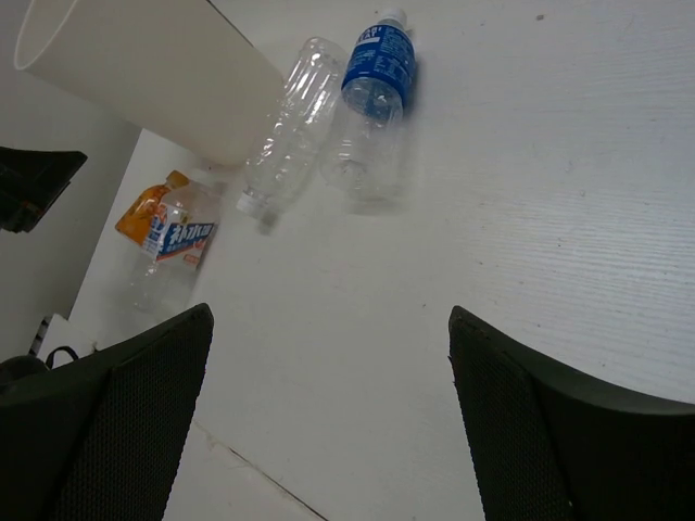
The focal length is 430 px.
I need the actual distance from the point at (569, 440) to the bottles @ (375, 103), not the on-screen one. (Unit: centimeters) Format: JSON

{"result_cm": 40.4}

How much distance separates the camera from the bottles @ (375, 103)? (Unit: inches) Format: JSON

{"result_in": 16.7}

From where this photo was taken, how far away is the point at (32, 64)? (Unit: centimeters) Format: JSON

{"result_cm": 40.1}

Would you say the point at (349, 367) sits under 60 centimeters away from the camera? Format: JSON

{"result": true}

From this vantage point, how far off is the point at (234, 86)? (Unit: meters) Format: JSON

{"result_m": 0.503}

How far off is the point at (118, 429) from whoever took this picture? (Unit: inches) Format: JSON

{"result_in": 3.5}

